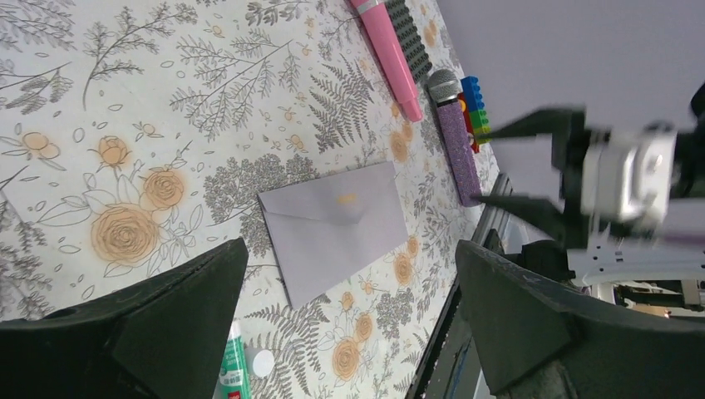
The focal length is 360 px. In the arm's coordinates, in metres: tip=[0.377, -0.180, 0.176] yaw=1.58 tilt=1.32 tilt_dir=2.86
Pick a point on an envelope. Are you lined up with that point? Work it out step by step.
Envelope: at (333, 215)
Where the gripper would land if lowered vertically: (180, 276)
Error right in the image ≈ 0.152 m
Error up in the image ≈ 0.079 m
Image right, in the arm's axes = (cos(yaw), sin(yaw)) = (cos(1.58), sin(1.58)) = (-0.009, 1.000)
Image up, in the arm's axes = (-sin(yaw), cos(yaw)) = (-1.000, -0.009)
Move = error right * image right + error up * image up = 0.152 * (-0.009, 1.000) + 0.079 * (-1.000, -0.009) = (-0.080, 0.151) m
Target = tip + move = (0.377, -0.180) + (-0.080, 0.151) = (0.297, -0.029) m
Length of the move = sqrt((-0.080)^2 + 0.151^2) = 0.171 m
Lined up (within 0.02 m)? 0.171 >= 0.02, so no
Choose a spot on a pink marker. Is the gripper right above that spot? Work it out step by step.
Pink marker: at (400, 68)
Where the gripper would land if lowered vertically: (180, 276)
Error right in the image ≈ 0.241 m
Error up in the image ≈ 0.303 m
Image right, in the arm's axes = (cos(yaw), sin(yaw)) = (cos(1.58), sin(1.58)) = (-0.009, 1.000)
Image up, in the arm's axes = (-sin(yaw), cos(yaw)) = (-1.000, -0.009)
Move = error right * image right + error up * image up = 0.241 * (-0.009, 1.000) + 0.303 * (-1.000, -0.009) = (-0.305, 0.238) m
Target = tip + move = (0.377, -0.180) + (-0.305, 0.238) = (0.072, 0.058) m
Length of the move = sqrt((-0.305)^2 + 0.238^2) = 0.387 m
Lined up (within 0.02 m)? 0.387 >= 0.02, so no
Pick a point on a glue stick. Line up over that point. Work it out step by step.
Glue stick: at (234, 377)
Where the gripper would land if lowered vertically: (180, 276)
Error right in the image ≈ 0.041 m
Error up in the image ≈ -0.067 m
Image right, in the arm's axes = (cos(yaw), sin(yaw)) = (cos(1.58), sin(1.58)) = (-0.009, 1.000)
Image up, in the arm's axes = (-sin(yaw), cos(yaw)) = (-1.000, -0.009)
Move = error right * image right + error up * image up = 0.041 * (-0.009, 1.000) + (-0.067) * (-1.000, -0.009) = (0.067, 0.042) m
Target = tip + move = (0.377, -0.180) + (0.067, 0.042) = (0.444, -0.138) m
Length of the move = sqrt(0.067^2 + 0.042^2) = 0.079 m
Lined up to begin with (within 0.02 m)? 0.079 >= 0.02, so no
